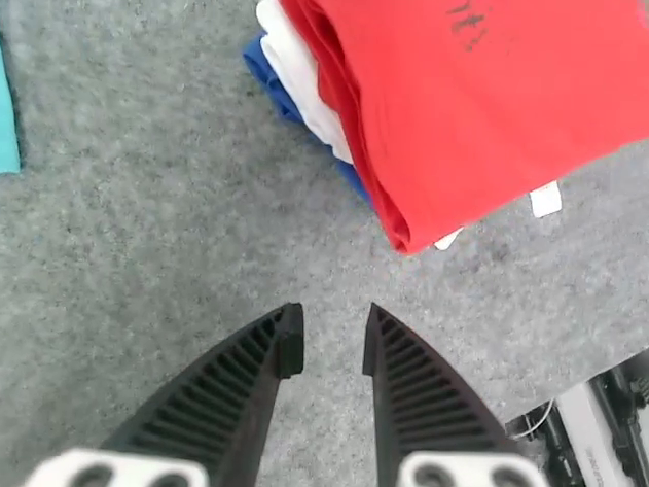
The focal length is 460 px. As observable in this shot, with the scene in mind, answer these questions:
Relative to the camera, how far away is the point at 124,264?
23.2 cm

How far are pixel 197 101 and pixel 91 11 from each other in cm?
6.2

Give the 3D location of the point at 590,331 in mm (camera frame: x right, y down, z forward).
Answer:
(172, 56, 297)

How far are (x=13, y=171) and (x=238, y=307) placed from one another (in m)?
0.122

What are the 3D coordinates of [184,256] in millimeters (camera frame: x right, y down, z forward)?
(-71, 7, 239)

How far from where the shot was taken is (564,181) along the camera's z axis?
11.32 inches

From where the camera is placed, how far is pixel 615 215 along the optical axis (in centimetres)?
29.7

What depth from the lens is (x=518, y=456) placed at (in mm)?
77

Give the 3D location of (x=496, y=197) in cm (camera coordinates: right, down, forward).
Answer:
(7.9, -2.1, 21.2)

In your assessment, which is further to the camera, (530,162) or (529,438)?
(529,438)

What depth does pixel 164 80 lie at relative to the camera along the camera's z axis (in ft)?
0.763

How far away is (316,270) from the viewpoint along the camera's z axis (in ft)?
0.838

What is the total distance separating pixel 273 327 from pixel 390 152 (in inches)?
3.85

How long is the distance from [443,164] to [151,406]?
0.507 feet

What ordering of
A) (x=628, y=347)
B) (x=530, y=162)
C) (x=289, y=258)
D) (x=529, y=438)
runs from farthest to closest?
(x=529, y=438) → (x=628, y=347) → (x=289, y=258) → (x=530, y=162)

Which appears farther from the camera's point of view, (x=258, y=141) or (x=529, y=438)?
(x=529, y=438)

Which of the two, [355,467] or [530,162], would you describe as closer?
[530,162]

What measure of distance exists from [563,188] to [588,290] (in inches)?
2.68

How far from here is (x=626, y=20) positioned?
21.3cm

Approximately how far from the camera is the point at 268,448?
0.823ft

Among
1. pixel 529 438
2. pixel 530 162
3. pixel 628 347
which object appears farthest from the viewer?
pixel 529 438

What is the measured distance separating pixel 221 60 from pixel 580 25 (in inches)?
6.84

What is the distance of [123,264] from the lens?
0.762 ft
